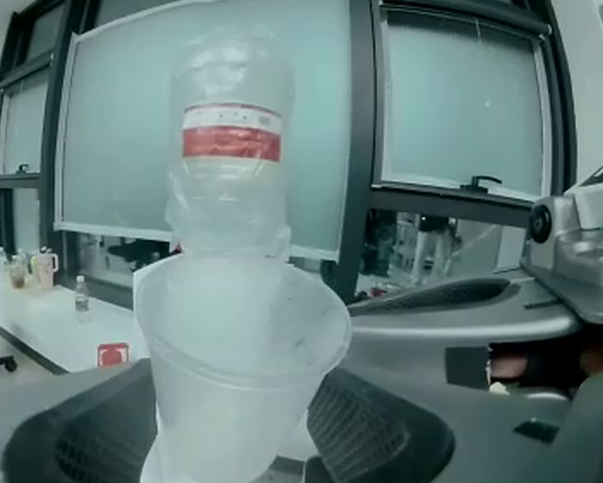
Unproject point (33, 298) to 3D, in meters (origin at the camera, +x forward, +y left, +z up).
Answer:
(0.911, 1.423, -0.338)

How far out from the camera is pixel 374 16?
842 mm

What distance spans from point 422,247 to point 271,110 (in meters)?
0.825

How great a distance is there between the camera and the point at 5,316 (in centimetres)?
88.6

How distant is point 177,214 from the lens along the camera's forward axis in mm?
466

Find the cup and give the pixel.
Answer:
(237, 339)

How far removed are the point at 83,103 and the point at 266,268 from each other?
5.656 feet

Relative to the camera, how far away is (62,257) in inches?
45.92

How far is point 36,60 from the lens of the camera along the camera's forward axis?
898 millimetres

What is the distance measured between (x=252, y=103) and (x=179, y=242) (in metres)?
0.319

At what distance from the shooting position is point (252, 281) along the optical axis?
10.3cm

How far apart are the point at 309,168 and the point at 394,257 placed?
1.588 feet

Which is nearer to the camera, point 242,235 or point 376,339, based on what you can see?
point 376,339

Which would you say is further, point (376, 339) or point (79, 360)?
point (79, 360)

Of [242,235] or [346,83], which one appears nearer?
[242,235]

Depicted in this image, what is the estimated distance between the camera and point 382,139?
0.928 metres

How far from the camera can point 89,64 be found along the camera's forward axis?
990 mm

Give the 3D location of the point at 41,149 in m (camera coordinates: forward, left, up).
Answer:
(0.971, 1.476, 0.551)
